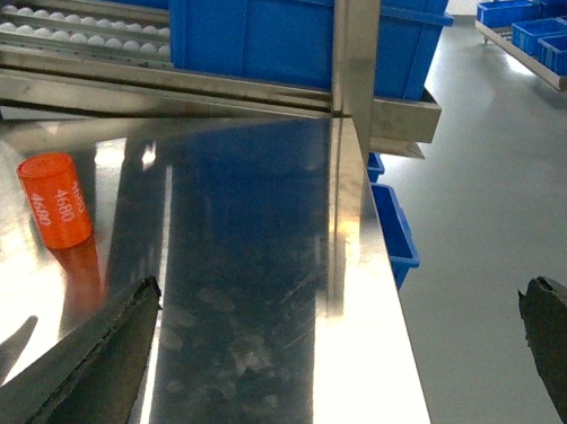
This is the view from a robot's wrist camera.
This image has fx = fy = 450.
- depth of the capacitor
- around 417 millimeters
- Tell me how long the capacitor is, end to end.
- around 95 millimeters
